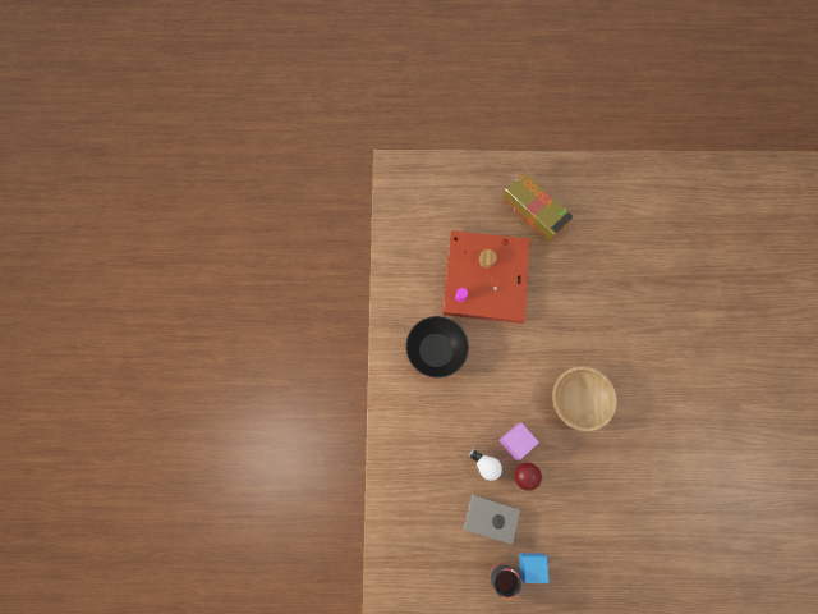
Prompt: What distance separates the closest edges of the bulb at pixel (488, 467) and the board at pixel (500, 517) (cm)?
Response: Approximately 2.7 centimeters.

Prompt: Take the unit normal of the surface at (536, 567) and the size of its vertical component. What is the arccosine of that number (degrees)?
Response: Approximately 0 degrees.

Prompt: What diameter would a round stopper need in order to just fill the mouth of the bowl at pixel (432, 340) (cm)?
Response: Approximately 9.4 centimeters.

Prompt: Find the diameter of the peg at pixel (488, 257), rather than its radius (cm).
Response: Approximately 2.7 centimeters.

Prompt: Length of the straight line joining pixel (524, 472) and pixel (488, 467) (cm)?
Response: Approximately 5.1 centimeters.

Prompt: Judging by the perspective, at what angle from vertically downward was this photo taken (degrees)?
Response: Approximately 16 degrees.

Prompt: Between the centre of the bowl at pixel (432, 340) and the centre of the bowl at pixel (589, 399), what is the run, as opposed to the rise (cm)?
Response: Approximately 23.6 centimeters.

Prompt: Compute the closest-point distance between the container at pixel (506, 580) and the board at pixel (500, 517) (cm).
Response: Approximately 2.8 centimeters.

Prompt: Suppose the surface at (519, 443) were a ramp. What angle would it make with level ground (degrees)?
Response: Approximately 1 degree.

